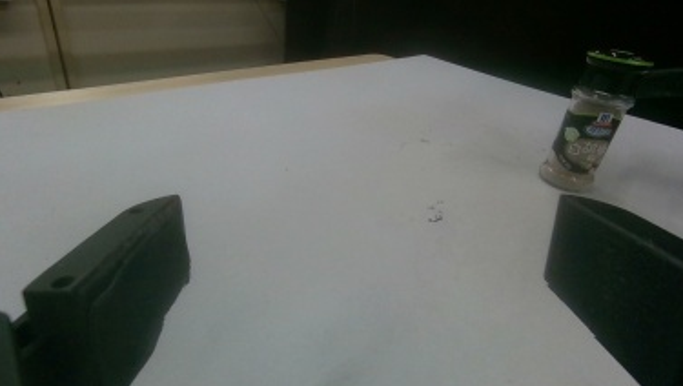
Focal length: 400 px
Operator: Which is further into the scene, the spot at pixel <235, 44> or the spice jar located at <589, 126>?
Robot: the spot at pixel <235, 44>
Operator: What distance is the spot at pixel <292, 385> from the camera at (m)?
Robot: 0.155 m
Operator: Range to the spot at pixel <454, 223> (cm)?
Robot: 26.9 cm
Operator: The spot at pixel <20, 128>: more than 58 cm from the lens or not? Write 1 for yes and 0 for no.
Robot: 0
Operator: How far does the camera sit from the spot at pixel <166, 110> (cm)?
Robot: 36.4 cm
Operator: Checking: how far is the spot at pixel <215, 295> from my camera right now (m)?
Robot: 0.187 m
